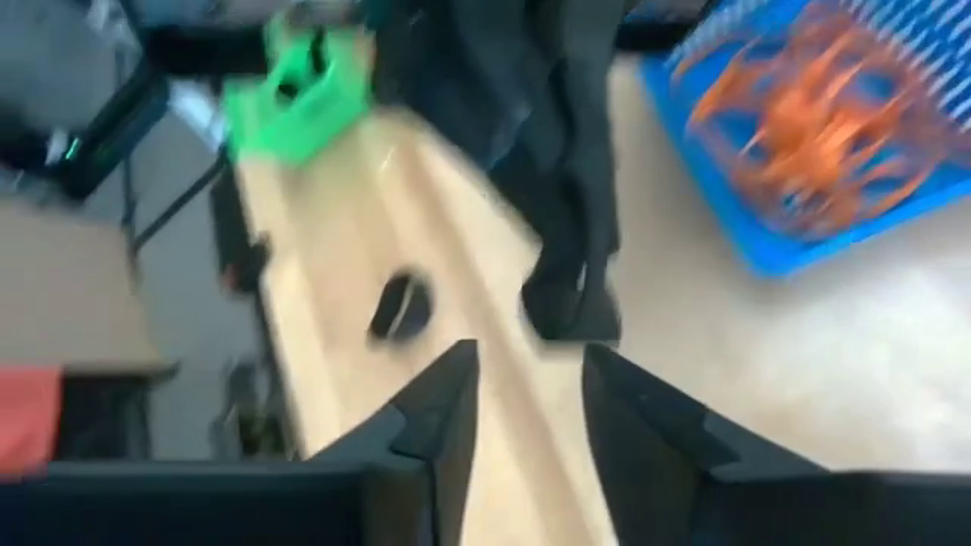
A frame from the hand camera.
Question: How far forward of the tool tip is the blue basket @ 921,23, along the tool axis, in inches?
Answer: about 5.3 inches

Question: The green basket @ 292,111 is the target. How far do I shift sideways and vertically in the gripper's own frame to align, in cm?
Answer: left by 15.9 centimeters, then up by 4.3 centimeters

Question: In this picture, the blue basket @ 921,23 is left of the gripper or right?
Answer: right

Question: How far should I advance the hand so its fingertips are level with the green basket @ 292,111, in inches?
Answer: about 11.7 inches

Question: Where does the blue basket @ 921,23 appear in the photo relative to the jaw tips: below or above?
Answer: above

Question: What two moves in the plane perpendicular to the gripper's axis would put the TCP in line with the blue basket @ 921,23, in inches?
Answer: right by 6.8 inches, then up by 3.3 inches

